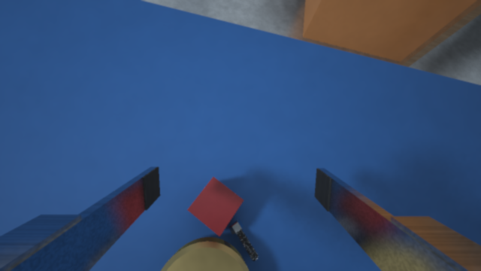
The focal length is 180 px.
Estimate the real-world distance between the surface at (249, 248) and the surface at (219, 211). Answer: About 5.4 cm.
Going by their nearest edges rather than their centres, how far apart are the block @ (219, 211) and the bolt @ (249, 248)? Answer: About 0.5 cm.
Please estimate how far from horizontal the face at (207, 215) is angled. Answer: About 0°.
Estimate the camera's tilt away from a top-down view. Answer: About 23°.
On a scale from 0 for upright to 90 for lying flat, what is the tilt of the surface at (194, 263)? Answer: About 90°.
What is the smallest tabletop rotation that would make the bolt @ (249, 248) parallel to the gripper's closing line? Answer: About 55°.
